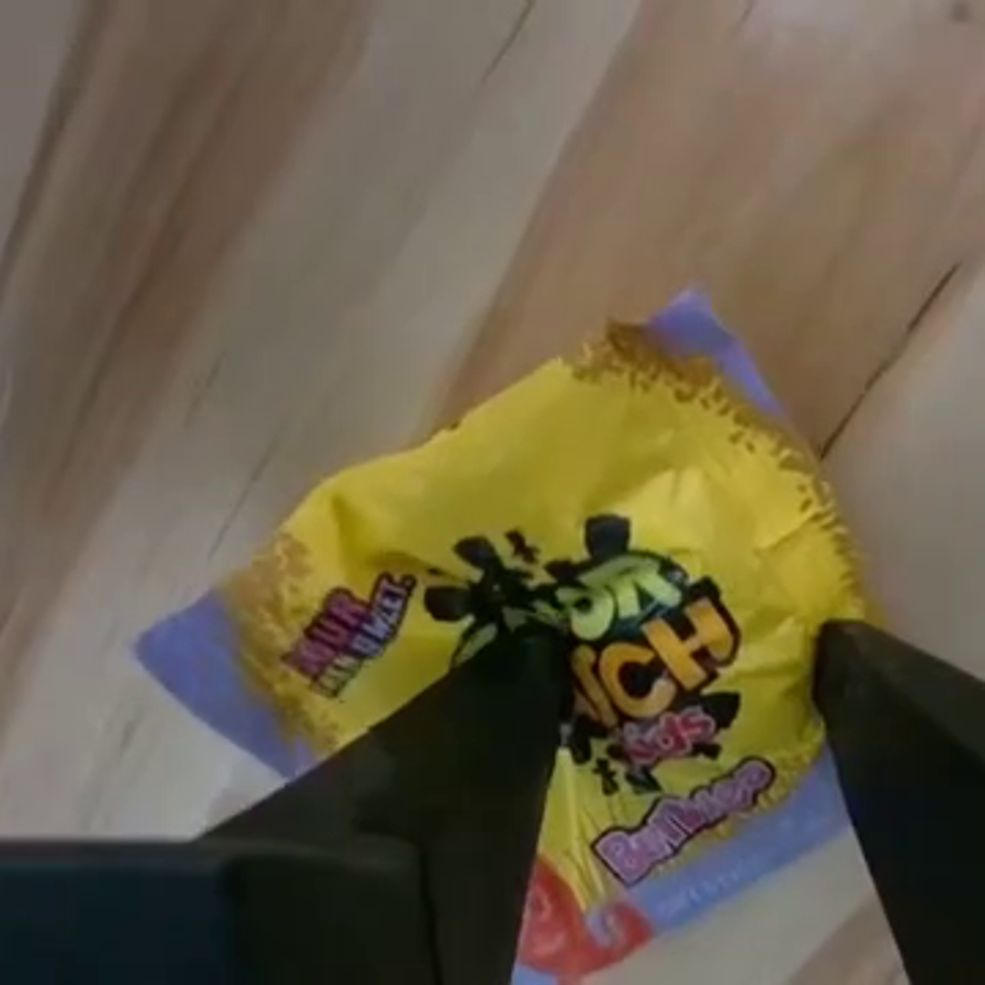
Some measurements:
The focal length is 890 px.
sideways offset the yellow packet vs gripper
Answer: left: 10mm
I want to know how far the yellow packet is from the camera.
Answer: approx. 90mm
